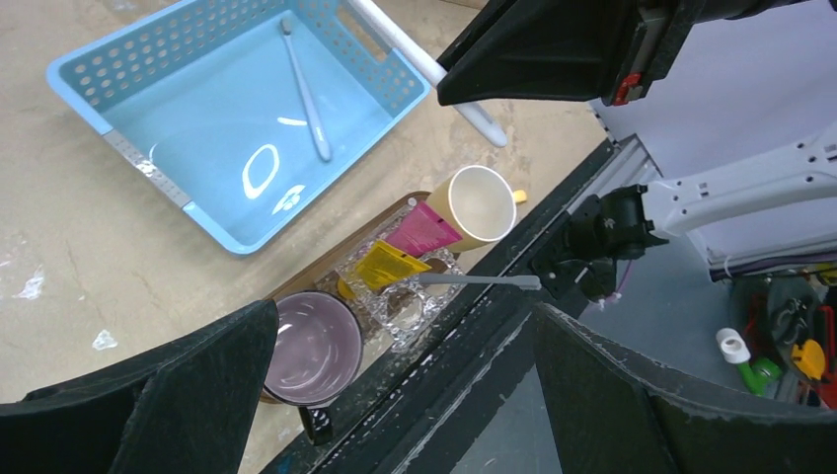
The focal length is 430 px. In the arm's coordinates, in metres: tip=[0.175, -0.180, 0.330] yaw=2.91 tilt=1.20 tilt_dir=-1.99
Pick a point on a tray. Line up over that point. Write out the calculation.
Tray: pixel (182, 88)
Spot straight below the gripper: (272, 352)
Offset right in the picture: about -0.123 m
Offset up in the picture: about 0.265 m
Picture right, in the arm's axes = (cos(yaw), sin(yaw)) = (cos(2.91), sin(2.91)) = (-0.973, 0.230)
Picture up, in the arm's axes = (-sin(yaw), cos(yaw)) = (-0.230, -0.973)
Move = offset right * picture right + offset up * picture up = -0.123 * (-0.973, 0.230) + 0.265 * (-0.230, -0.973) = (0.059, -0.286) m
Goal = tip + move = (0.175, -0.180) + (0.059, -0.286) = (0.234, -0.466) m
Distance to move = sqrt(0.059^2 + (-0.286)^2) = 0.292 m
Lined up before the move (within 0.02 m)? 0.292 >= 0.02, so no
